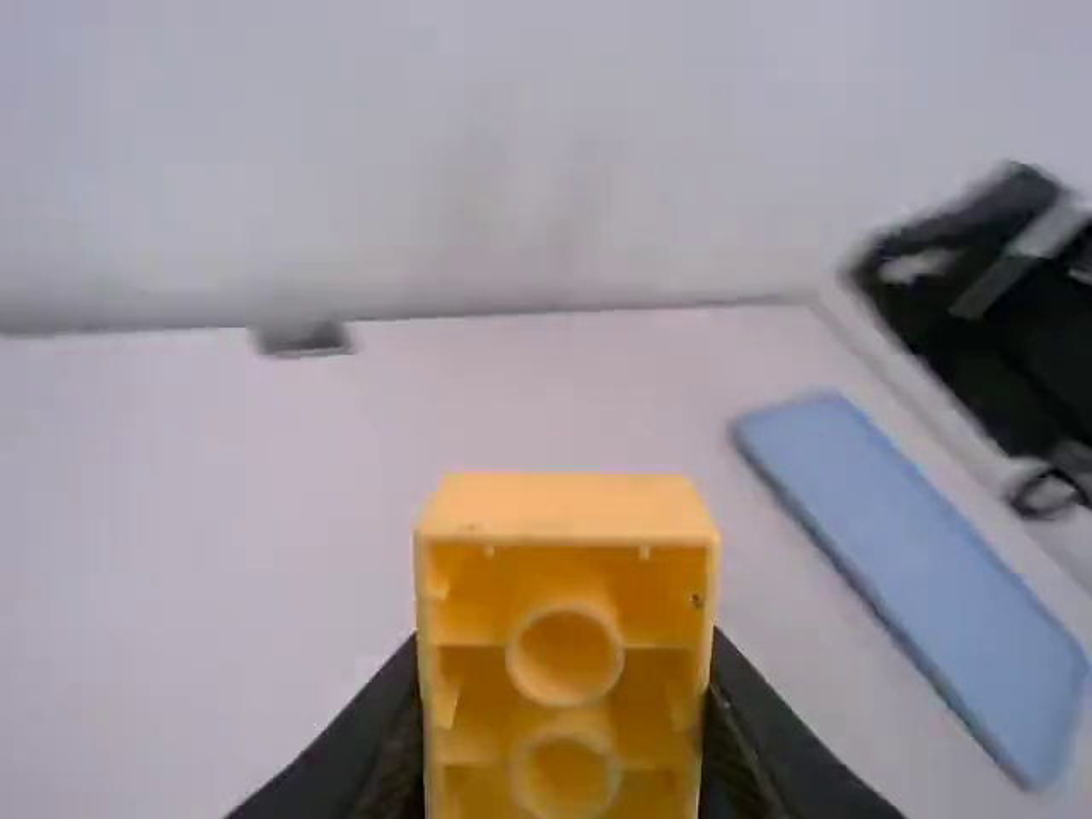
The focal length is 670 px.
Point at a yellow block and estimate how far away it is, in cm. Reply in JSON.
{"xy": [567, 587], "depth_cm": 7.2}
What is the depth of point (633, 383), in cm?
62.3
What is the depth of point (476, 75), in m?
0.41
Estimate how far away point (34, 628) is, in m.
0.27
